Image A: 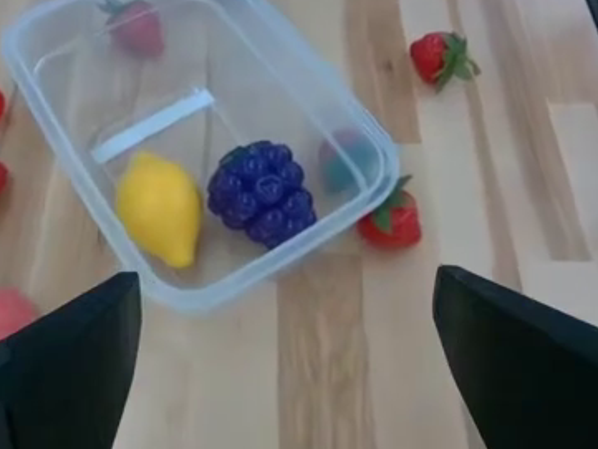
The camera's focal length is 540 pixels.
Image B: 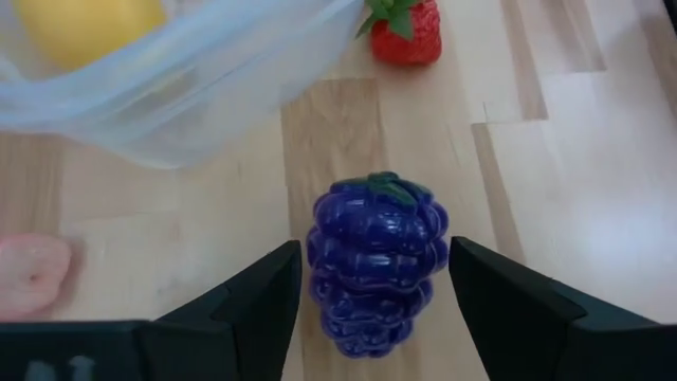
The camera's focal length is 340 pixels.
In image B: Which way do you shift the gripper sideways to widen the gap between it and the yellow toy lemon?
Right.
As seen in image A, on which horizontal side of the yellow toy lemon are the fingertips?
Right.
